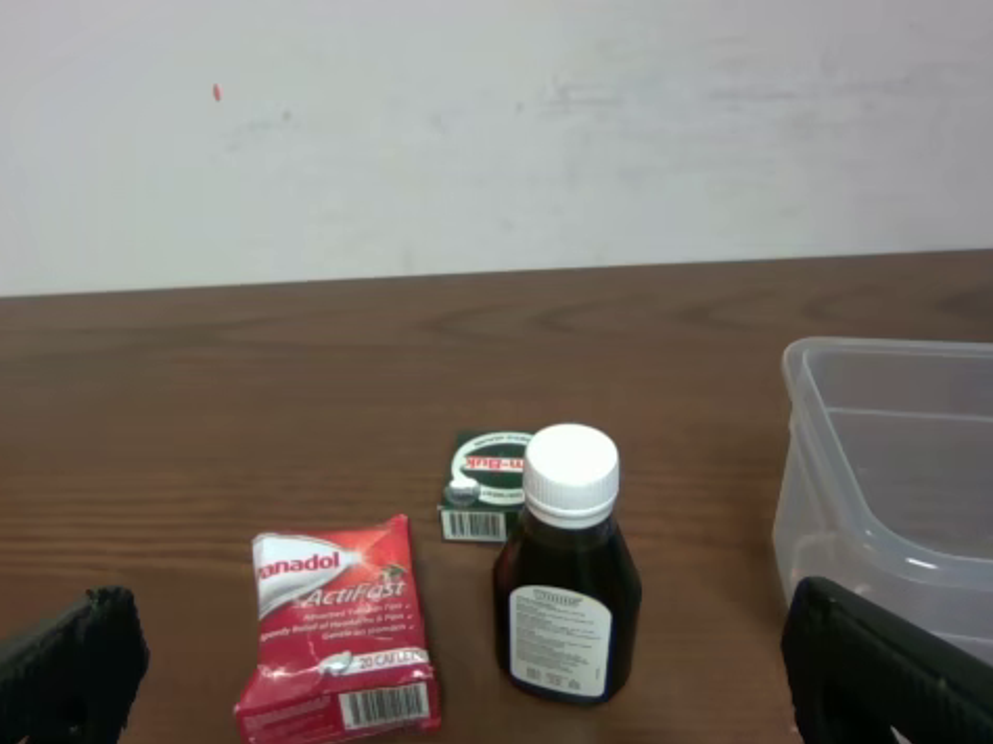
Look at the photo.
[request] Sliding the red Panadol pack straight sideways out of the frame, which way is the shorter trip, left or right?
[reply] left
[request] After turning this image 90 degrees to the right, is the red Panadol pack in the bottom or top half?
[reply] top
